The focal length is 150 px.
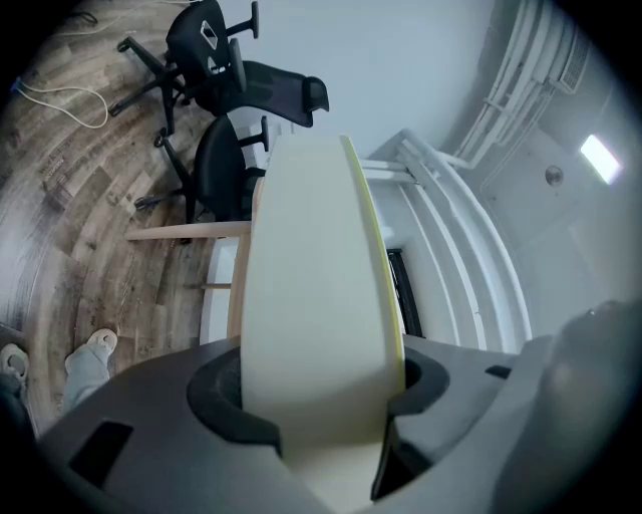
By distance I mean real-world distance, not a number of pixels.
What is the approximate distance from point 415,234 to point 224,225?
1.50 m

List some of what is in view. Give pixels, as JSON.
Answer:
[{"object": "folder", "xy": [315, 261]}]

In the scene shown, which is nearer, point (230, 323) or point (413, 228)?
point (230, 323)

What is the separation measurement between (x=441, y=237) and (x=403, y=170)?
0.84 meters

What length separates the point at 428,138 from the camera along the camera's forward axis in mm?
1364

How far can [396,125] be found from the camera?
128.8 centimetres

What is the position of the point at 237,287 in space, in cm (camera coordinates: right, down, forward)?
(-20.0, 7.5, 33.3)

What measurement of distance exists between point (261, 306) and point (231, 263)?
4.426 feet

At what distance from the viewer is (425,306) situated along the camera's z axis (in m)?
1.17

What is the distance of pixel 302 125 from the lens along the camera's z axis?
2.498 ft

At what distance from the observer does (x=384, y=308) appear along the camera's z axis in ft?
0.22

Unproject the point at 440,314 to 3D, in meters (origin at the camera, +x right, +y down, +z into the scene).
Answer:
(1.002, 0.488, 1.026)

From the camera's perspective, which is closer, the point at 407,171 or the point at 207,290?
the point at 207,290

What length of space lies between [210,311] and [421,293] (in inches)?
70.64

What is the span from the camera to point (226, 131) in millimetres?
562

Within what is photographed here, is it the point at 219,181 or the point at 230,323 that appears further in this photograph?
the point at 219,181

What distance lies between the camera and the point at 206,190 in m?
0.48

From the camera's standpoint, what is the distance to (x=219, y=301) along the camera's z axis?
1.03 meters
